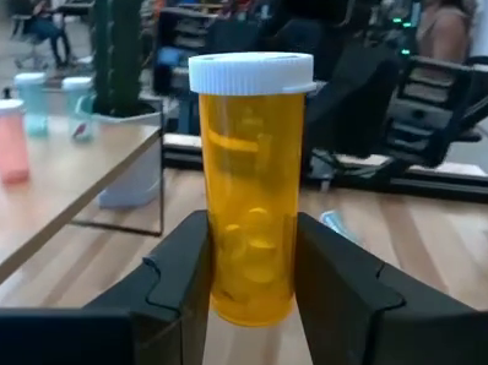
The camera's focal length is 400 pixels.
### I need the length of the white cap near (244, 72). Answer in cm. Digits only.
2.6

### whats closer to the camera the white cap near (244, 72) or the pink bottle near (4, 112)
white cap

